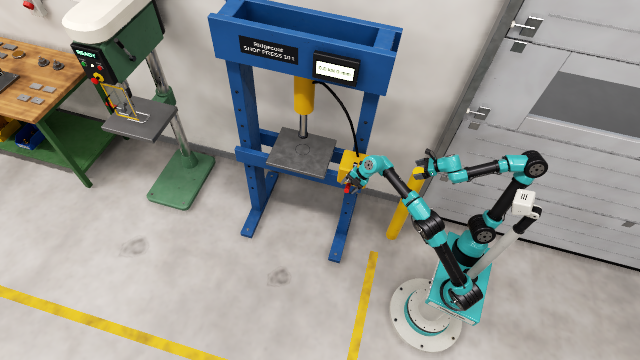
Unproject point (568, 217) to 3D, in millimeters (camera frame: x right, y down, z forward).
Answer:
(1906, 288, 2841)

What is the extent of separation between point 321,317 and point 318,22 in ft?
6.67

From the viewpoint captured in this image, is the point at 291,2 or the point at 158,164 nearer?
the point at 291,2

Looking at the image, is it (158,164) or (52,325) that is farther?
(158,164)

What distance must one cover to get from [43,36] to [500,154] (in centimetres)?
359.6

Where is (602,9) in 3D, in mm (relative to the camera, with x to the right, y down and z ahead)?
(1289, -778, 1691)

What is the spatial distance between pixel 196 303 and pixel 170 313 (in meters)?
0.19

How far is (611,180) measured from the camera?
244.8cm

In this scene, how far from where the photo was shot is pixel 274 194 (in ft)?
11.09

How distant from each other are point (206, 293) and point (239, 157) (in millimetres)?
1095

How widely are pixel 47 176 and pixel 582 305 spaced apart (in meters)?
4.68

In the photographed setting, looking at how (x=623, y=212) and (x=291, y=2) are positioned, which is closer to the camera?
(x=291, y=2)

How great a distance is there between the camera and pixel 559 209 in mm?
2799

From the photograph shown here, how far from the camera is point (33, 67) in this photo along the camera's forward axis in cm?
286.7

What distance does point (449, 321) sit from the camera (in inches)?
104.91

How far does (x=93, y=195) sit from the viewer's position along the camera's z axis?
326.9 cm

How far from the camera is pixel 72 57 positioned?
116.57 inches

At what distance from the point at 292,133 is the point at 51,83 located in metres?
1.87

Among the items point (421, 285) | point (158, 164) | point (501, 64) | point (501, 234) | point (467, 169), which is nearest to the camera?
point (467, 169)

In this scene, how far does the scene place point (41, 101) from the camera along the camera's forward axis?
2.64 meters

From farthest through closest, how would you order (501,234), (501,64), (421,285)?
(501,234) → (421,285) → (501,64)

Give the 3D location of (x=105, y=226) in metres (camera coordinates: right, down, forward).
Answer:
(-1.796, 0.389, 3.101)

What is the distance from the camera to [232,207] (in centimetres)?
327.6
